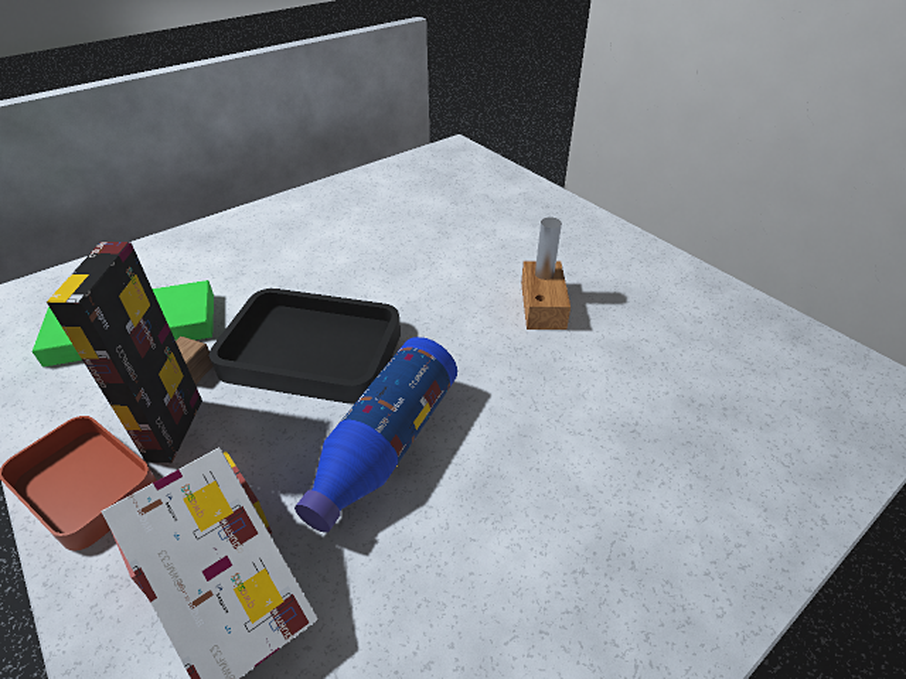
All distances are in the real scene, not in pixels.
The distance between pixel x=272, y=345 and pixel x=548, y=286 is 0.29 meters.
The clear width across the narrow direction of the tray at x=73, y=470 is 0.07 meters.
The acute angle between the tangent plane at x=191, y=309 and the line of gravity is 90 deg.
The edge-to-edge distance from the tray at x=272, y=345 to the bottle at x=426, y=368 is 0.01 meters.
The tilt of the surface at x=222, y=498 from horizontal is 32 deg.
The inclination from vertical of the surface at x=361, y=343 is 90 deg.
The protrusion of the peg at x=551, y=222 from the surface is 0.06 meters.
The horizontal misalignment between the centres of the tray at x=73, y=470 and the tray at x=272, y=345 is 0.22 meters.
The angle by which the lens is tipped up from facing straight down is 47 deg.
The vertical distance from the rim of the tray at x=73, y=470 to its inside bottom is 0.02 meters.
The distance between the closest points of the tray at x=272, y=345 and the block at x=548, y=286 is 0.13 meters.
